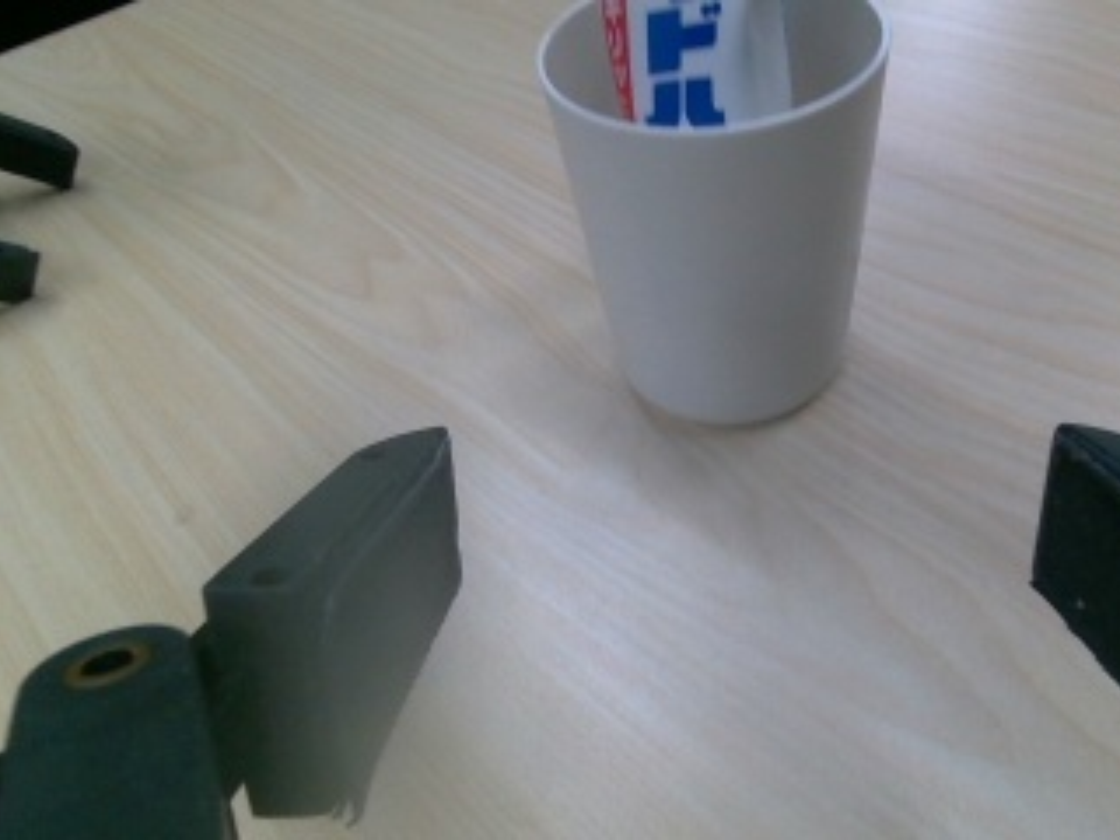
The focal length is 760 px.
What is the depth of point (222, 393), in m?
0.248
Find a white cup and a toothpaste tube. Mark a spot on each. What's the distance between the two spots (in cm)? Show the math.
White cup: at (722, 208), depth: about 15.4 cm
Toothpaste tube: at (701, 64), depth: about 14.8 cm
Offset across the image: about 2.7 cm
Depth offset = 15.4 - 14.8 = 0.6 cm
Total distance = sqrt(offset across the image^2 + depth offset^2) = sqrt(2.7^2 + 0.6^2) = 2.8 cm
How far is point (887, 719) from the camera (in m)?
0.165
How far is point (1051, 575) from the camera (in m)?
0.093
